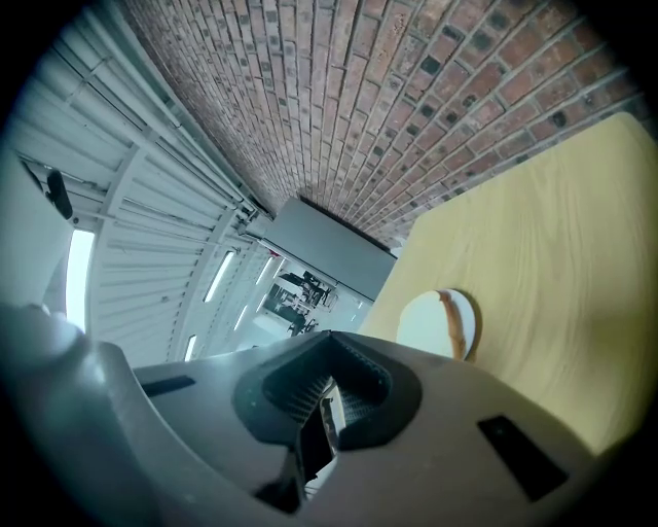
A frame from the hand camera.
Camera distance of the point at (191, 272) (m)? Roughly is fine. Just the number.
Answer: 2.5
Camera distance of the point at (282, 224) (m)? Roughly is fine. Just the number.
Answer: 1.5
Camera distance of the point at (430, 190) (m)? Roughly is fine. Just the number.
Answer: 0.6
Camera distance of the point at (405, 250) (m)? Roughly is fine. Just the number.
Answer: 0.5
